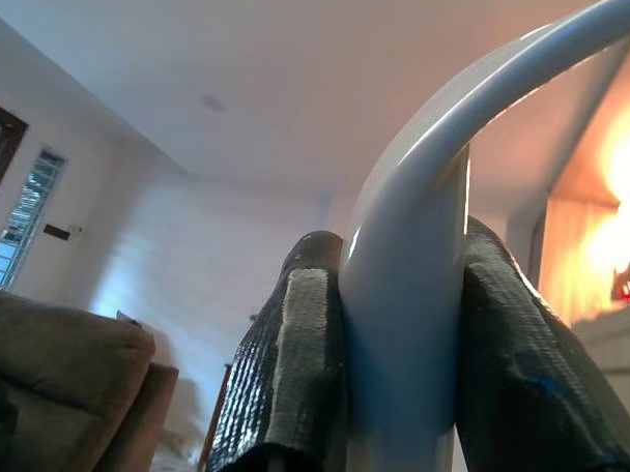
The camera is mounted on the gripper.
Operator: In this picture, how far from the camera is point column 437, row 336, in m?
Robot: Around 0.065 m
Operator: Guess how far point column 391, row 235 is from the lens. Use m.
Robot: Around 0.061 m
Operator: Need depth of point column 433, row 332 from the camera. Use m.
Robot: Around 0.065 m
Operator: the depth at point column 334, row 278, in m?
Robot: Around 0.068 m
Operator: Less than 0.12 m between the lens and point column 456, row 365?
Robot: Yes
